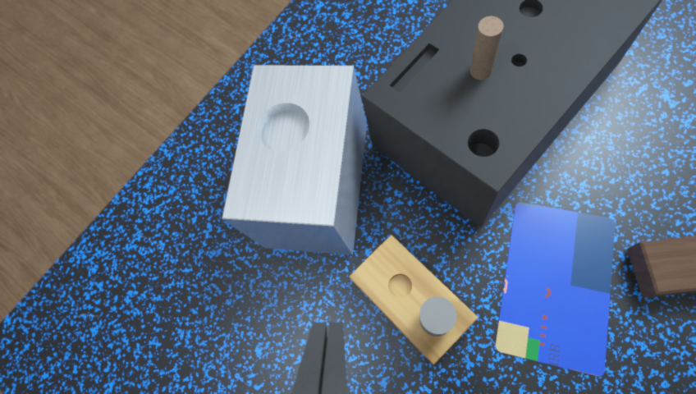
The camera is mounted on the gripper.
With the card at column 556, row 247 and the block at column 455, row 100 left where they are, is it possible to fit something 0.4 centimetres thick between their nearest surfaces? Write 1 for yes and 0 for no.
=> 1
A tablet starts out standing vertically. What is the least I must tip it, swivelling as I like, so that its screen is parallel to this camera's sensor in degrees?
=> 69
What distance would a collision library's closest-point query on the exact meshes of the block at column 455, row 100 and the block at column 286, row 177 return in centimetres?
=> 0.5
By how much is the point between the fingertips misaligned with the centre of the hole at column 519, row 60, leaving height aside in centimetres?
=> 16.0
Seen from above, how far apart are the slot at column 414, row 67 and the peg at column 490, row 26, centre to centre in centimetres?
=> 3.4
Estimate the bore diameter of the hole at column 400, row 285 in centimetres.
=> 1.3
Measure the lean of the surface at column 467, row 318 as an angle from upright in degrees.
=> 90
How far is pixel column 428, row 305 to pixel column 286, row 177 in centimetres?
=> 9.1
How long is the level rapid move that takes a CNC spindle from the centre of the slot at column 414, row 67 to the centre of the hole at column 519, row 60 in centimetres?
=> 5.3
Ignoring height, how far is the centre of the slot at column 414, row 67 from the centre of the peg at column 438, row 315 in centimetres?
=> 12.5
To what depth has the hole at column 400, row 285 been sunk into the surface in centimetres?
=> 0.4
